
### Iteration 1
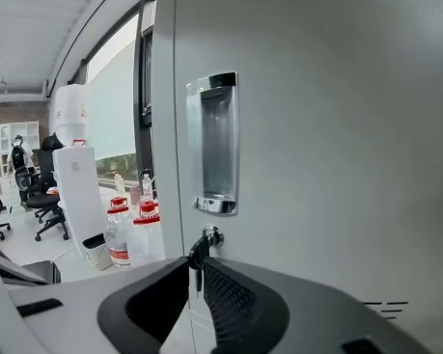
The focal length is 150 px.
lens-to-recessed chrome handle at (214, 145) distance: 11 cm.

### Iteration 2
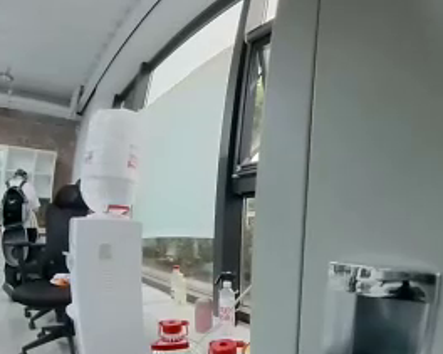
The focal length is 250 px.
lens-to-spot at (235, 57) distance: 153 cm.
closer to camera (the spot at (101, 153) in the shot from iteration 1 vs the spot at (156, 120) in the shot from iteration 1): The spot at (156, 120) in the shot from iteration 1.

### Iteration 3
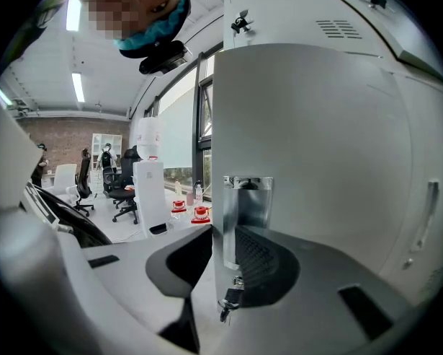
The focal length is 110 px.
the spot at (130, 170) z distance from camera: 167 cm.
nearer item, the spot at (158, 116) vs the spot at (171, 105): The spot at (171, 105).
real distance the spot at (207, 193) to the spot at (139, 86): 339 cm.
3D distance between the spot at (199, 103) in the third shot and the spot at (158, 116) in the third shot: 173 cm.
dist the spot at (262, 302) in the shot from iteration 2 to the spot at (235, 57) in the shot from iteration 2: 160 cm.
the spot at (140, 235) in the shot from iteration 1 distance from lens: 50 cm.
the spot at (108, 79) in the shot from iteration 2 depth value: 354 cm.
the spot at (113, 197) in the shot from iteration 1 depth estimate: 117 cm.
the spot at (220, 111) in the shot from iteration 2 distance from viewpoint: 164 cm.
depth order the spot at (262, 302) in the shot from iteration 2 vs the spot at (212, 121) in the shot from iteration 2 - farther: The spot at (212, 121) in the shot from iteration 2.
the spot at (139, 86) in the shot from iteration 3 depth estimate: 200 cm.
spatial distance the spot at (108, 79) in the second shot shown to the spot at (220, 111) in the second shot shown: 260 cm.
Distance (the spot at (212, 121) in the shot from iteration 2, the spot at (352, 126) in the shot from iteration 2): 163 cm.
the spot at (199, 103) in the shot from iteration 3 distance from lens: 122 cm.
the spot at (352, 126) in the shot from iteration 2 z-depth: 9 cm.
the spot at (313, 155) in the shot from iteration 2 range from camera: 11 cm.
